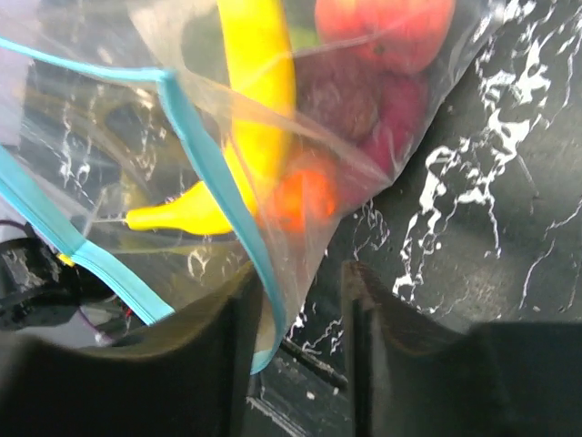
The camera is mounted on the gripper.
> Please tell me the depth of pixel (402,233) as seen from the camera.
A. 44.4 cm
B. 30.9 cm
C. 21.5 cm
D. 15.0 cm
B
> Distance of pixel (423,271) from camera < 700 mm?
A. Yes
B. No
A
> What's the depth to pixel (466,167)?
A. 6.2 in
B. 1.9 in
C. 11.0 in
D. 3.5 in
C
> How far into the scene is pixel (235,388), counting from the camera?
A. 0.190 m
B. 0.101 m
B
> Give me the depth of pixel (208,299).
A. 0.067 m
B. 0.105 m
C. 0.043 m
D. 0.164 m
B
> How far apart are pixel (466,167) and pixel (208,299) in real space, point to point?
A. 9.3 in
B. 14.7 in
A
